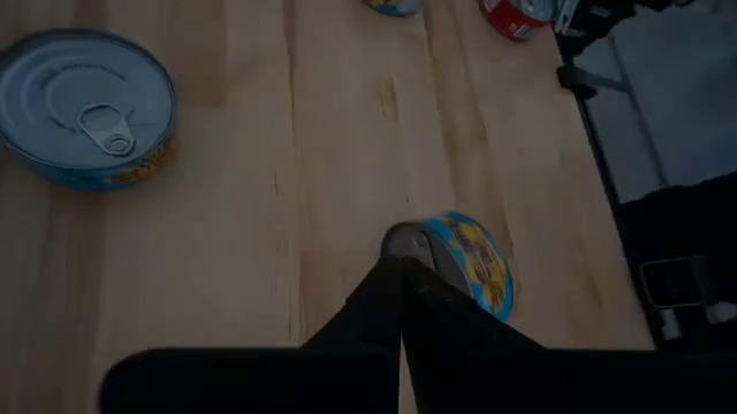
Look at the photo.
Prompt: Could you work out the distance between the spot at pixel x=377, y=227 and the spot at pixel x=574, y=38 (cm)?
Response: about 55 centimetres

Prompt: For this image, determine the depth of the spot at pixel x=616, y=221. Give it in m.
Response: about 0.39 metres

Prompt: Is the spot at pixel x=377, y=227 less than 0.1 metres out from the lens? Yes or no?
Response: no

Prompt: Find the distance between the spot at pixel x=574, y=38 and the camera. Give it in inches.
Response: about 24 inches

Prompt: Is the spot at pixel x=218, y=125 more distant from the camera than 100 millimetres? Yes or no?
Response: yes

